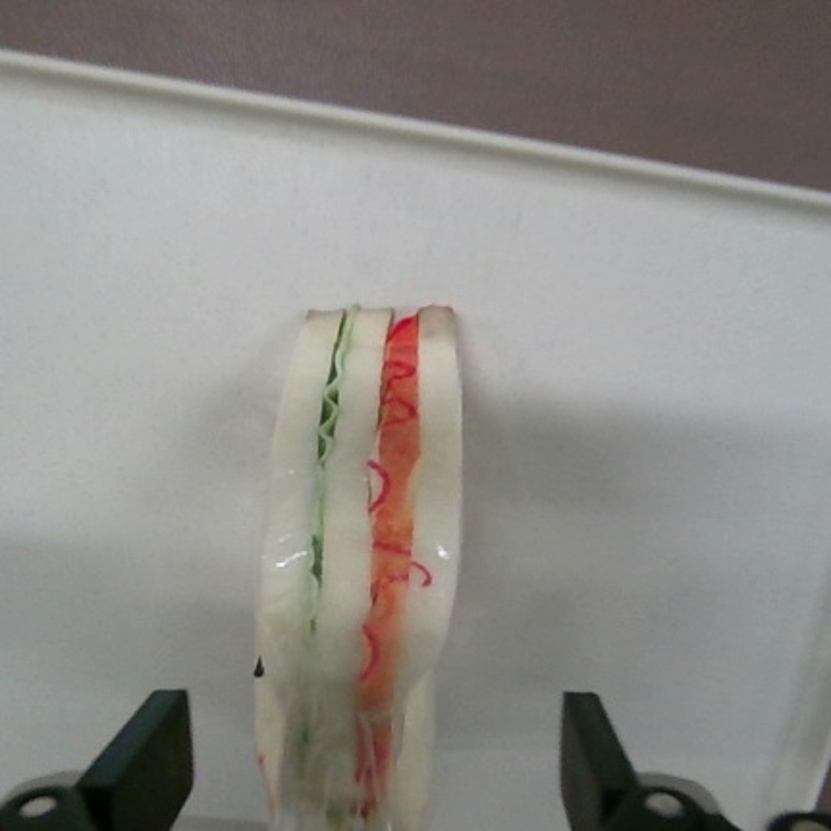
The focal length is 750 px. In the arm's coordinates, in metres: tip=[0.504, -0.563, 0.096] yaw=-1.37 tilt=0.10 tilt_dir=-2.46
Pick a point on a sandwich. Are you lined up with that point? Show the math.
Sandwich: at (359, 617)
Going straight down, the gripper lands at: (381, 712)
Error right in the picture ≈ -0.005 m
Error up in the picture ≈ 0.017 m
Picture right, in the arm's axes = (cos(yaw), sin(yaw)) = (cos(-1.37), sin(-1.37)) = (0.199, -0.980)
Picture up, in the arm's axes = (-sin(yaw), cos(yaw)) = (0.980, 0.199)
Move = error right × picture right + error up × picture up = -0.005 × (0.199, -0.980) + 0.017 × (0.980, 0.199) = (0.016, 0.008) m
New position = tip + move = (0.504, -0.563) + (0.016, 0.008) = (0.520, -0.555) m
Length of the move = √(0.016² + 0.008²) = 0.018 m
Lined up (within 0.02 m)? 0.018 < 0.02, so yes
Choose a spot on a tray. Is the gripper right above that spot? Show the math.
Tray: at (47, 309)
Going straight down, the gripper lands at: (381, 712)
Error right in the picture ≈ -0.101 m
Error up in the picture ≈ 0.085 m
Picture right, in the arm's axes = (cos(yaw), sin(yaw)) = (cos(-1.37), sin(-1.37)) = (0.199, -0.980)
Picture up, in the arm's axes = (-sin(yaw), cos(yaw)) = (0.980, 0.199)
Move = error right × picture right + error up × picture up = -0.101 × (0.199, -0.980) + 0.085 × (0.980, 0.199) = (0.063, 0.116) m
New position = tip + move = (0.504, -0.563) + (0.063, 0.116) = (0.567, -0.447) m
Length of the move = √(0.063² + 0.116²) = 0.132 m
Lined up (within 0.02 m)? 0.132 ≥ 0.02, so no
